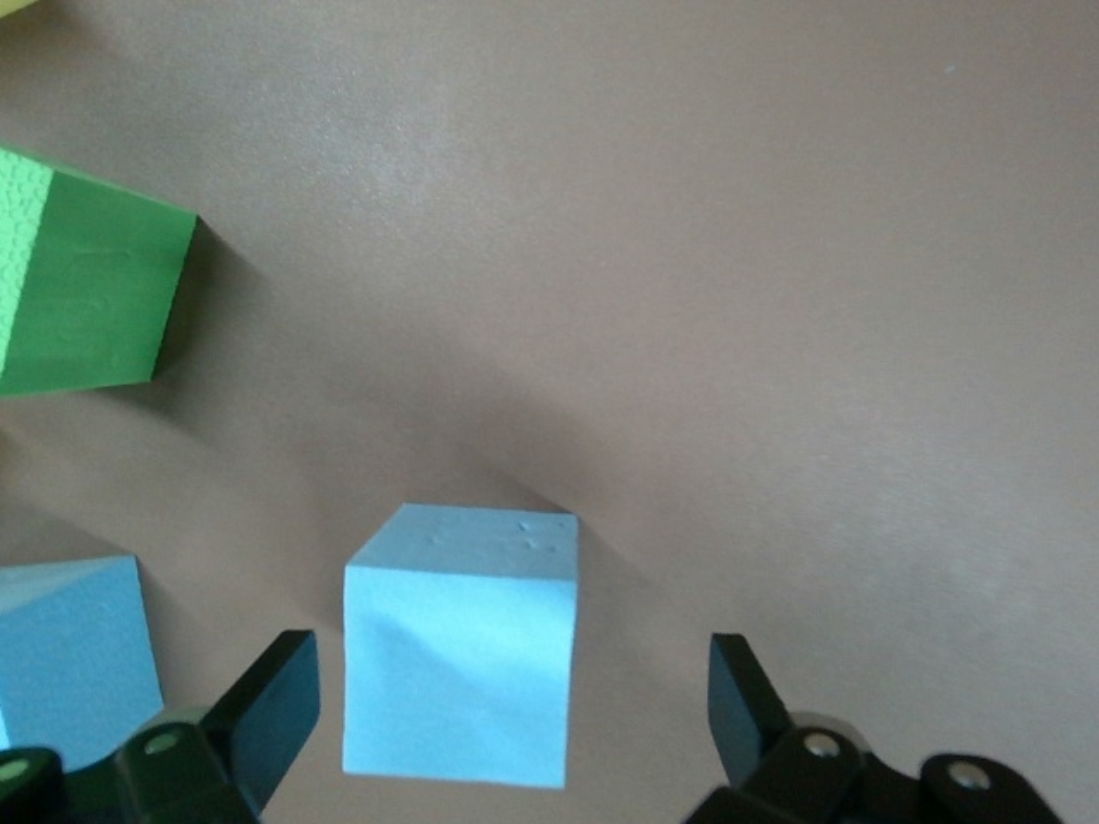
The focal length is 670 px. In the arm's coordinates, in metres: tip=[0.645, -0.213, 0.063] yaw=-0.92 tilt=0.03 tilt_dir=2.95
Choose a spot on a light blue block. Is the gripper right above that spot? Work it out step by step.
Light blue block: at (459, 596)
Spot straight below the gripper: (515, 657)
Error right in the picture ≈ -0.014 m
Error up in the picture ≈ 0.016 m
Picture right, in the arm's axes = (cos(yaw), sin(yaw)) = (cos(-0.92), sin(-0.92)) = (0.606, -0.796)
Picture up, in the arm's axes = (-sin(yaw), cos(yaw)) = (0.796, 0.606)
Move = error right × picture right + error up × picture up = -0.014 × (0.606, -0.796) + 0.016 × (0.796, 0.606) = (0.004, 0.021) m
Goal = tip + move = (0.645, -0.213) + (0.004, 0.021) = (0.649, -0.192) m
Length of the move = √(0.004² + 0.021²) = 0.021 m
Lined up (within 0.02 m)? 0.021 ≥ 0.02, so no
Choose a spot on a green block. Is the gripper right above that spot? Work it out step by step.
Green block: at (93, 253)
Spot straight below the gripper: (515, 657)
Error right in the picture ≈ -0.116 m
Error up in the picture ≈ 0.108 m
Picture right, in the arm's axes = (cos(yaw), sin(yaw)) = (cos(-0.92), sin(-0.92)) = (0.606, -0.796)
Picture up, in the arm's axes = (-sin(yaw), cos(yaw)) = (0.796, 0.606)
Move = error right × picture right + error up × picture up = -0.116 × (0.606, -0.796) + 0.108 × (0.796, 0.606) = (0.016, 0.158) m
Goal = tip + move = (0.645, -0.213) + (0.016, 0.158) = (0.661, -0.055) m
Length of the move = √(0.016² + 0.158²) = 0.159 m
Lined up (within 0.02 m)? 0.159 ≥ 0.02, so no
